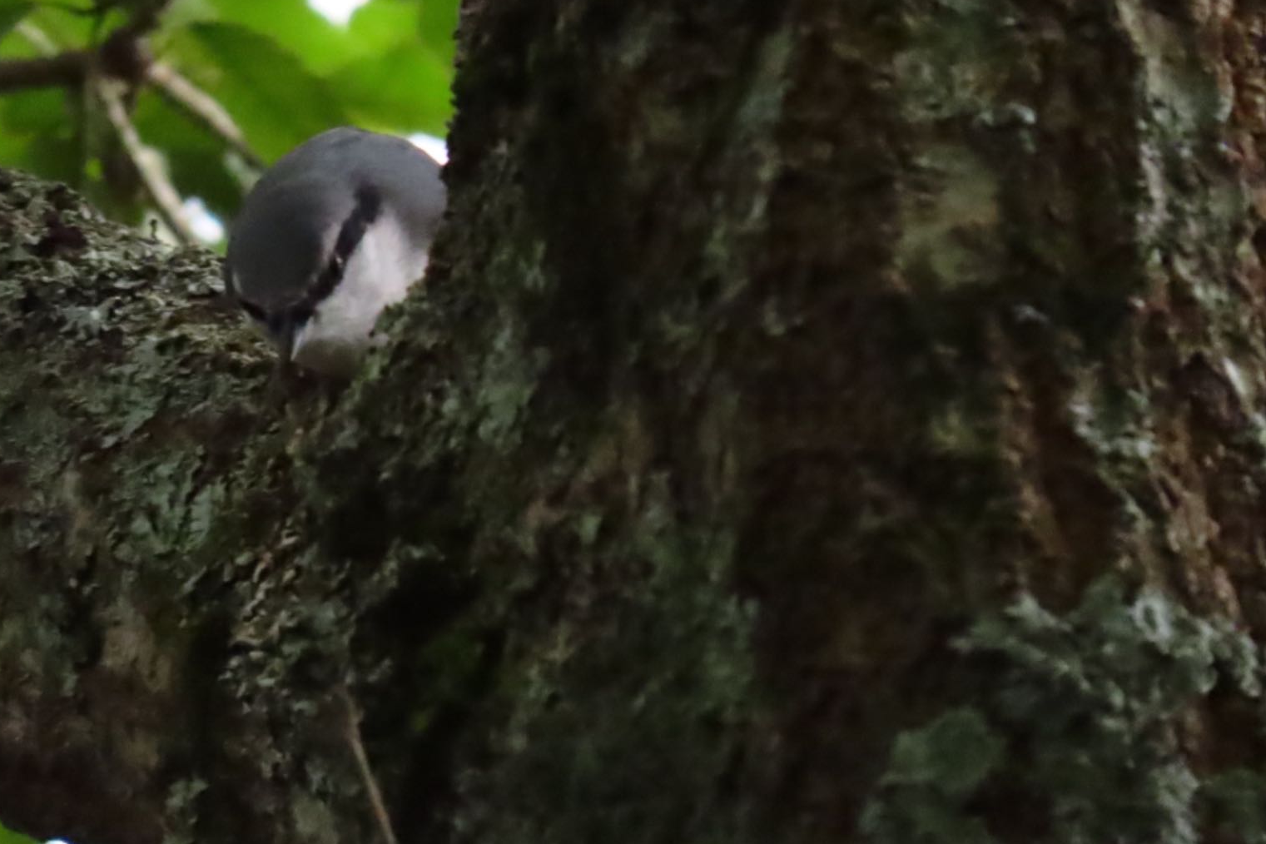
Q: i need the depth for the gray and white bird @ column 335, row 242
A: 570 millimetres
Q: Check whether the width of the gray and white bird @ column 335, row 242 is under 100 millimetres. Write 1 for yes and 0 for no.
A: 1
